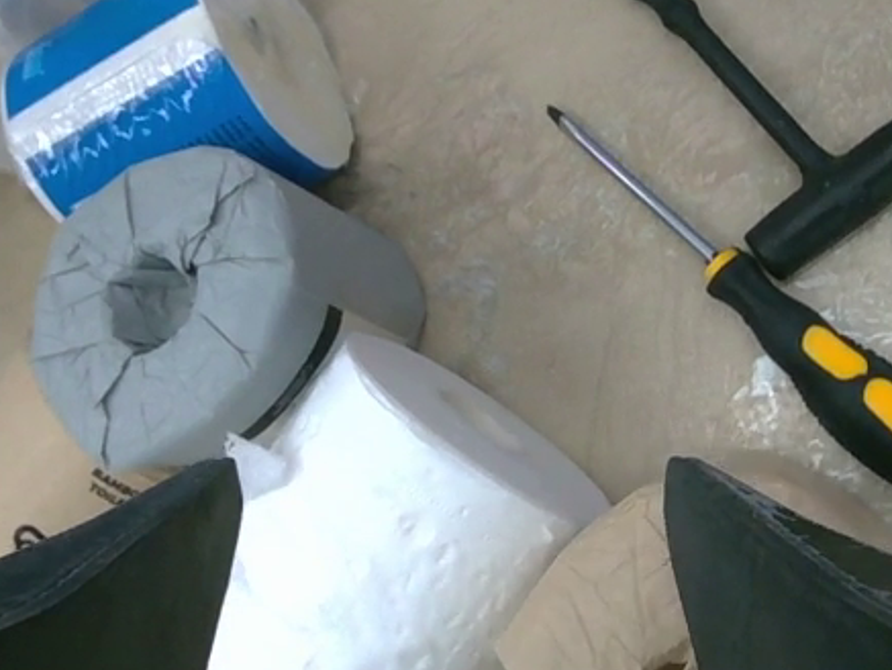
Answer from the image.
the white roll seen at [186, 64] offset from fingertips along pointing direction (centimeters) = 20
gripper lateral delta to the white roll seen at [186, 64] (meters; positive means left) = +0.09
